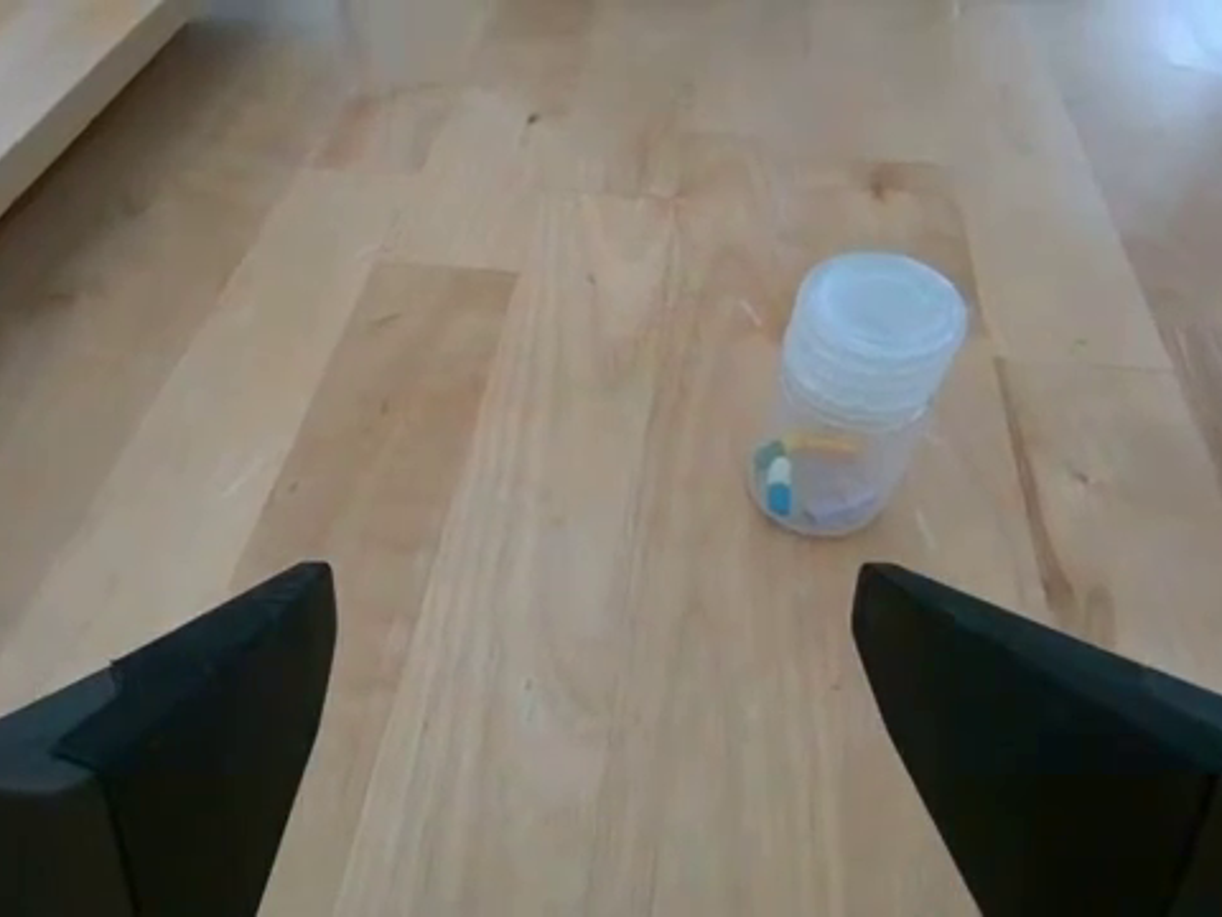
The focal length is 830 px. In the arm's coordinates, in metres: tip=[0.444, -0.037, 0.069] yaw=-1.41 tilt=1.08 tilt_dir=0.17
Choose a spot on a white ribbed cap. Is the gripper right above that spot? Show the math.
White ribbed cap: pixel (877, 322)
Where the gripper would land: (571, 803)
Gap right in the image ≈ 0.059 m
Gap up in the image ≈ 0.067 m
Image right, in the arm's axes = (cos(yaw), sin(yaw)) = (cos(-1.41), sin(-1.41)) = (0.160, -0.987)
Image up, in the arm's axes = (-sin(yaw), cos(yaw)) = (0.987, 0.160)
Move = gap right × image right + gap up × image up = 0.059 × (0.160, -0.987) + 0.067 × (0.987, 0.160) = (0.076, -0.048) m
Target = tip + move = (0.444, -0.037) + (0.076, -0.048) = (0.520, -0.085) m
Distance to move = √(0.076² + (-0.048)²) = 0.090 m
Lined up (within 0.02 m)? 0.090 ≥ 0.02, so no
